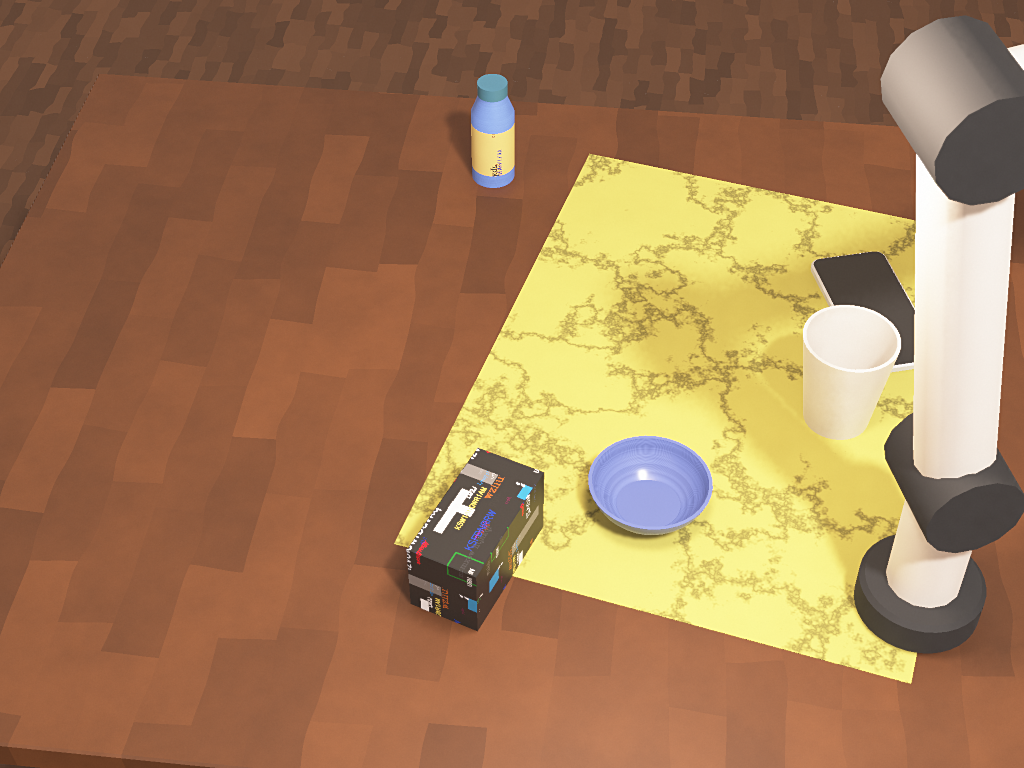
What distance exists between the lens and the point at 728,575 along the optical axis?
4.259 ft

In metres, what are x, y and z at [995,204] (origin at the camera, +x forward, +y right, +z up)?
(0.940, 0.283, 0.105)

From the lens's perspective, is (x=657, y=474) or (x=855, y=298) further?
(x=855, y=298)

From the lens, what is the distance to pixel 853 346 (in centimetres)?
140.4

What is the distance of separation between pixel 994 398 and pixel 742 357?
41.7 cm

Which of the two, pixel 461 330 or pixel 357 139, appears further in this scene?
pixel 357 139

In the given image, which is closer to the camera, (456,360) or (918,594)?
(918,594)

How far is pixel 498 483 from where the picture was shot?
4.182ft

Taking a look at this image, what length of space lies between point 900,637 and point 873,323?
0.287 metres

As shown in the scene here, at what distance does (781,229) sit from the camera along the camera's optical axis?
1.603m

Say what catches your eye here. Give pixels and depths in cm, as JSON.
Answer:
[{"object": "cup", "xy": [843, 390], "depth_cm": 134.7}, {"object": "bottle", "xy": [492, 133], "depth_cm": 160.1}]

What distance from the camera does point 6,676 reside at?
123.1 cm

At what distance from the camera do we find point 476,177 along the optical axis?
1651 millimetres

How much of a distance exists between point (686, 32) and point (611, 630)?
6.551 ft

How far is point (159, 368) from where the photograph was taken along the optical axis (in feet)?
4.810

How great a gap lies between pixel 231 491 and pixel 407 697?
0.260m

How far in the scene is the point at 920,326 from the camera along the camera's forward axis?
103.9cm

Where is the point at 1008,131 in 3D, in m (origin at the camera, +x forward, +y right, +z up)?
(0.884, 0.273, 0.139)
